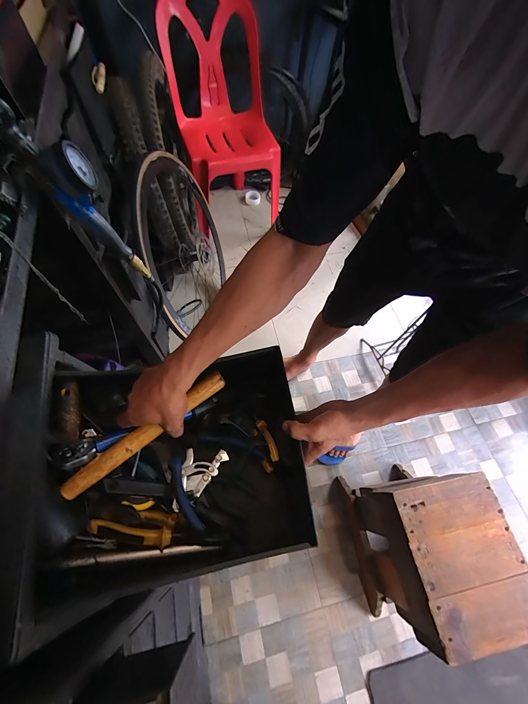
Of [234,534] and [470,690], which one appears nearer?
[234,534]

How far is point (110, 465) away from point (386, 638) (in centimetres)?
101.7

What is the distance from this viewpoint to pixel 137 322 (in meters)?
0.948

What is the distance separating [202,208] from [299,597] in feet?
4.776

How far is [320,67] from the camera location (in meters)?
1.422

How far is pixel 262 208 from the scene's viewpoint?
1.649 metres

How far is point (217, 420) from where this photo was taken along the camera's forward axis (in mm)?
533

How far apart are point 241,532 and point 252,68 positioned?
5.605 ft

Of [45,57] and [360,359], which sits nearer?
[45,57]

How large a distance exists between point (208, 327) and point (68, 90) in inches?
26.00

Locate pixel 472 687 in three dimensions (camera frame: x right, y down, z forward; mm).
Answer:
(603, 967, 821)

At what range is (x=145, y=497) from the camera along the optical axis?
45.0cm

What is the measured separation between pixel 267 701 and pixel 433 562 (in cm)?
65.8

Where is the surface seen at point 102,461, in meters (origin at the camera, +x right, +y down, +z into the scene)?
(-0.233, 0.158, 0.409)

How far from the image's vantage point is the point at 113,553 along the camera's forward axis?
16.09 inches

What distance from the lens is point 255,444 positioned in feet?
1.582

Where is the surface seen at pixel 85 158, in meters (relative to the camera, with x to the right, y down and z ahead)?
(-0.256, -0.278, 0.409)

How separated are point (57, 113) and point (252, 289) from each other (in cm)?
55.2

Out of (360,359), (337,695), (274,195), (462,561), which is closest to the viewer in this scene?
(462,561)

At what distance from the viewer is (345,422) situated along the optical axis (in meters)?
0.422

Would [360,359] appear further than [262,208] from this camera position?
No

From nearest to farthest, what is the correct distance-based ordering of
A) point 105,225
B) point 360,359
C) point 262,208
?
point 105,225 → point 360,359 → point 262,208

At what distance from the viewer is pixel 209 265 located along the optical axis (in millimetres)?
1058
